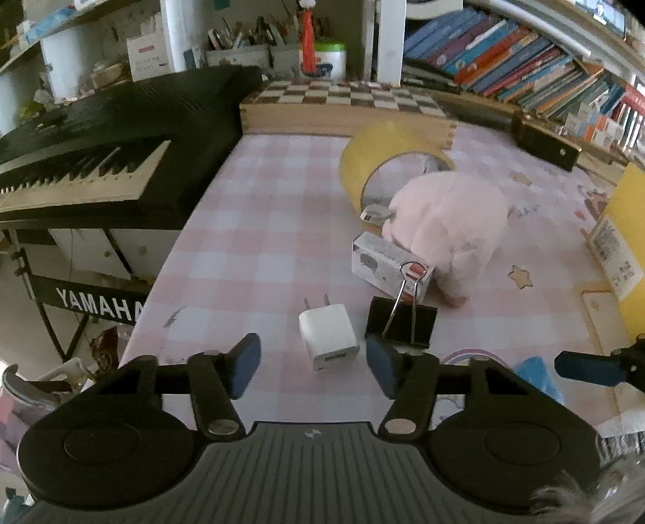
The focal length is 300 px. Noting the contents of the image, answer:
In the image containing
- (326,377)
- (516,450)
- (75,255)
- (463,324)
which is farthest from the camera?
(75,255)

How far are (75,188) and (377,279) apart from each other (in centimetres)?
39.2

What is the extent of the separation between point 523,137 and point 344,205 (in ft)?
1.248

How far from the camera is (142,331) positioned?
0.184 m

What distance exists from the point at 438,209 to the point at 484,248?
0.138ft

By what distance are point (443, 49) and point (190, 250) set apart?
56.8 centimetres

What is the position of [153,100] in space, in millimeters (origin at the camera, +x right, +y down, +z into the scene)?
(-262, -278, 394)

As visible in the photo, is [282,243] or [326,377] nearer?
[326,377]

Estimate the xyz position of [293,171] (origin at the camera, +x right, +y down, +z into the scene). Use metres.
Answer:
(-0.019, -0.104, 0.313)

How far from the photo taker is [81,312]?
2.348 feet

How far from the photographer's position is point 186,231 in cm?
25.2

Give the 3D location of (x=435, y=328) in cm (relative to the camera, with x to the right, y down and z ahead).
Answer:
(8.3, 4.0, 18.7)

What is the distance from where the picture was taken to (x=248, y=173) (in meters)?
0.310

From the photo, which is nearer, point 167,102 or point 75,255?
point 167,102

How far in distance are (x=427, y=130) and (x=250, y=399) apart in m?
0.365

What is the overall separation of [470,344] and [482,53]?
0.571 meters

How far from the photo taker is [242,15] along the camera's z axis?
0.528m

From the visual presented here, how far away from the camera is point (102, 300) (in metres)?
0.677

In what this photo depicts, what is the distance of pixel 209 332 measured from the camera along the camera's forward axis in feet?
0.613

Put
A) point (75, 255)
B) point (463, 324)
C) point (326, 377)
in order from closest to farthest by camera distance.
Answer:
point (326, 377)
point (463, 324)
point (75, 255)

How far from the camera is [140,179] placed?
294 millimetres

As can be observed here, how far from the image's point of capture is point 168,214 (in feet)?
0.910

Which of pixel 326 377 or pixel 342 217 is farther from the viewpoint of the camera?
pixel 342 217
